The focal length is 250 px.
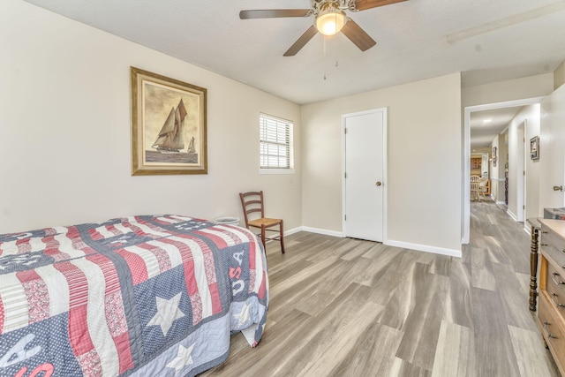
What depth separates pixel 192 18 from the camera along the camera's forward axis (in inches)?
80.4

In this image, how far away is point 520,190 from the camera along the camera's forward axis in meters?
5.39

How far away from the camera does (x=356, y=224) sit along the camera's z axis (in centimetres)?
412

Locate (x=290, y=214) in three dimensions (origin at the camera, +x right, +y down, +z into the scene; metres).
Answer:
(0.15, 0.46, 4.45)

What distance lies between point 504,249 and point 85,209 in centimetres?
508

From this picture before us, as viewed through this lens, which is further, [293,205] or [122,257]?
[293,205]

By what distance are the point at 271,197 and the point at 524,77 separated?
387cm

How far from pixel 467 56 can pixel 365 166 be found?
5.94 ft

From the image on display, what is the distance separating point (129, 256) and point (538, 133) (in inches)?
226

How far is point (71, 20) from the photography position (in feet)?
6.66

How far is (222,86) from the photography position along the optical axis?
3.22 meters

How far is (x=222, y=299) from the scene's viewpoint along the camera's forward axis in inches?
58.6

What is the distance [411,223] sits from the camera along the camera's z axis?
359cm

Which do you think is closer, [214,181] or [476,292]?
[476,292]

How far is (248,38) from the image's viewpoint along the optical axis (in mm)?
2320

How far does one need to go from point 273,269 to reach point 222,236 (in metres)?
1.40

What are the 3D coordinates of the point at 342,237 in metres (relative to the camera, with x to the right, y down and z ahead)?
(1.02, 0.84, 4.21)

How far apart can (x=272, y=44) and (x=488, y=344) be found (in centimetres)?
293

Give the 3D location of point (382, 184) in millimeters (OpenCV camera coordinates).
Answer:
(1538, -54, 3811)

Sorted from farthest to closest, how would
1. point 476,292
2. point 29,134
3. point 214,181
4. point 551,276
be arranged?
1. point 214,181
2. point 476,292
3. point 29,134
4. point 551,276

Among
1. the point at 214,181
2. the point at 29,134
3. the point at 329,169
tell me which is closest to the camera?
the point at 29,134

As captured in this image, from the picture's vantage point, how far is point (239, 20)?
2062 mm

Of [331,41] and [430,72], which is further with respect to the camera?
[430,72]
